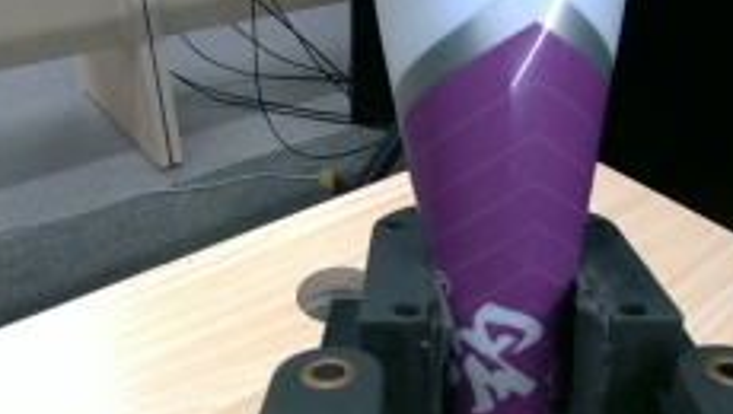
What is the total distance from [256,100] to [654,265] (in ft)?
5.557

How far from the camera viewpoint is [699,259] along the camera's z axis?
16.62 inches

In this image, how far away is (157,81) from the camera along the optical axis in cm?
161.2

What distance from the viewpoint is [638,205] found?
47.1 centimetres

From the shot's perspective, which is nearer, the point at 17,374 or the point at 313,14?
the point at 17,374

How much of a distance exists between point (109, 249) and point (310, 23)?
0.866 m

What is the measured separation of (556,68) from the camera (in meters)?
0.069

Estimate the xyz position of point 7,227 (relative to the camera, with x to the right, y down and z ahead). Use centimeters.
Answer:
(-74.4, 4.4, 152.0)

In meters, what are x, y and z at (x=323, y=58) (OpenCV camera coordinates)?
(-0.117, -0.420, 1.989)

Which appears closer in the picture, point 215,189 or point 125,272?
point 125,272

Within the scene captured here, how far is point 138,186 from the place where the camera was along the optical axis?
1.660 m

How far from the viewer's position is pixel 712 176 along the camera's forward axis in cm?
96.0

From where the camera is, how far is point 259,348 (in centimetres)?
36.9

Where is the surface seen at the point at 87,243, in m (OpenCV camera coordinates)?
(-0.568, 0.076, 1.479)

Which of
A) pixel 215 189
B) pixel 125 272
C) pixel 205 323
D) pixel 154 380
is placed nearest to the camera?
pixel 154 380

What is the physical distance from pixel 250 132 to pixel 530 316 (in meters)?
1.839

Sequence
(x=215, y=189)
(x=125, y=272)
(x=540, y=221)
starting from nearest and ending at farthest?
(x=540, y=221) → (x=125, y=272) → (x=215, y=189)

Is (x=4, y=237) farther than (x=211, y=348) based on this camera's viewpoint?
Yes

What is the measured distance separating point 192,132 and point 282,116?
9.54 inches

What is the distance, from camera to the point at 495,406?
0.077m

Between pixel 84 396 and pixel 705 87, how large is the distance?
88.2 centimetres

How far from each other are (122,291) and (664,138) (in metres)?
0.854

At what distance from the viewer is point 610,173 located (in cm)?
50.6
